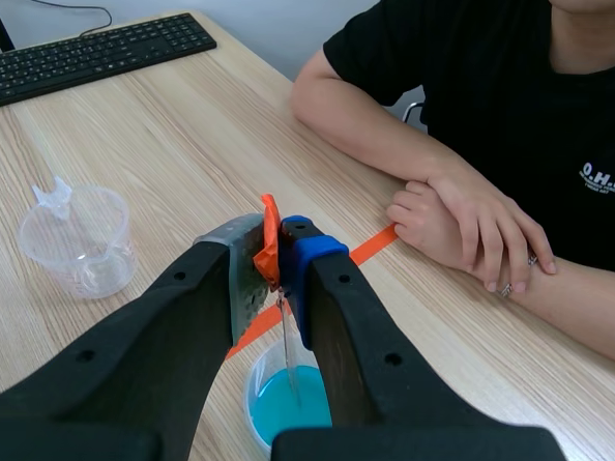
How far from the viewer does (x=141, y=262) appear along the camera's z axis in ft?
1.493

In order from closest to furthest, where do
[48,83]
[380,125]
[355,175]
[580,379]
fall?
1. [580,379]
2. [380,125]
3. [355,175]
4. [48,83]

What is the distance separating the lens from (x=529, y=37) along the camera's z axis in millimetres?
438

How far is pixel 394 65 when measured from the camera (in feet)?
1.724

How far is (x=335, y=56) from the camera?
21.54 inches

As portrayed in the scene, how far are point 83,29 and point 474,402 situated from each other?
3.304 feet

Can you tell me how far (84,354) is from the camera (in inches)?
2.60

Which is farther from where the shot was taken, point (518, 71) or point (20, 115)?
point (20, 115)

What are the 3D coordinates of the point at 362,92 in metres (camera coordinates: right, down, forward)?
(0.076, -0.189, 0.549)

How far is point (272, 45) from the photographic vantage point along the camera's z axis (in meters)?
0.872

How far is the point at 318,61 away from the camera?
22.31 inches

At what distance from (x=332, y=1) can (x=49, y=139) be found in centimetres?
57.6

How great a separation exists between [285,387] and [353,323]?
31.6 centimetres

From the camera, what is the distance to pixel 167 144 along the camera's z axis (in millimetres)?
575

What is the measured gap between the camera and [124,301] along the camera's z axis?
0.425 m

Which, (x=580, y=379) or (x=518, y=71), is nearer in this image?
(x=580, y=379)

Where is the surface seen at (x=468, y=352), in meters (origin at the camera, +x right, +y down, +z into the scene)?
(0.167, 0.127, 0.419)

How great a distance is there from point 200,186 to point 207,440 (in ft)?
0.993

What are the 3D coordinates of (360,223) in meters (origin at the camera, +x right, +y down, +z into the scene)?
(0.067, -0.009, 0.514)

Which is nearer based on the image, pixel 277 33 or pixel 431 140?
pixel 431 140

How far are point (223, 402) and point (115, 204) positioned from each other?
21.7 cm

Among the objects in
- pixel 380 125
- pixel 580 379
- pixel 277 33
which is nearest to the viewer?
pixel 580 379

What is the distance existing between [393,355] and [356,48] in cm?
53.5
